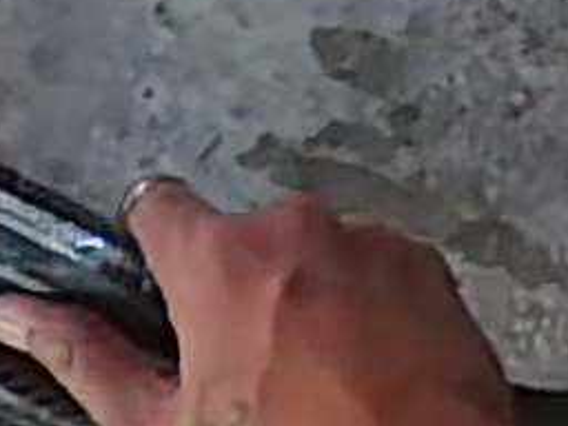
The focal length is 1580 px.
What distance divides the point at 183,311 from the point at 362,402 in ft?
0.164

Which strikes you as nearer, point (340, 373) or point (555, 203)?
point (340, 373)

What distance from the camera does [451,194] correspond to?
121.5 centimetres

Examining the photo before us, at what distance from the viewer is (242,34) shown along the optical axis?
4.039 feet

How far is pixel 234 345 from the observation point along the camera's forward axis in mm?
370

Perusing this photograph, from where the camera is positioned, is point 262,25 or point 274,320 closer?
point 274,320

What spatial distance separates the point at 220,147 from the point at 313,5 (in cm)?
13.3

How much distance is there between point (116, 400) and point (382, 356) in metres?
0.070

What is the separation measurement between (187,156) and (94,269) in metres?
0.817

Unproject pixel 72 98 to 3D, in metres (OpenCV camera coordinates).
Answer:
(-0.166, -0.089, 1.227)

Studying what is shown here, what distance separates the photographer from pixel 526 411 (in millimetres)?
439

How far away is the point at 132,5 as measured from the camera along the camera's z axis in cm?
123.8

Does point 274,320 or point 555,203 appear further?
point 555,203

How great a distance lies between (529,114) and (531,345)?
0.572 feet

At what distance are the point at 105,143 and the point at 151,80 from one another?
0.061 metres

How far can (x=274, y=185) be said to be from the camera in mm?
1213

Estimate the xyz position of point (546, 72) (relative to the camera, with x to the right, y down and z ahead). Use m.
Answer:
(0.198, -0.107, 1.215)

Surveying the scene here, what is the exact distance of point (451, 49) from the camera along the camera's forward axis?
1223 millimetres

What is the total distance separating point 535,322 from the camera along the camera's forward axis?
1193 millimetres

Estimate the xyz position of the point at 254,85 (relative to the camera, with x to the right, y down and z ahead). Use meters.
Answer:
(-0.023, -0.099, 1.226)

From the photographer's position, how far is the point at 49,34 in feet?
4.050
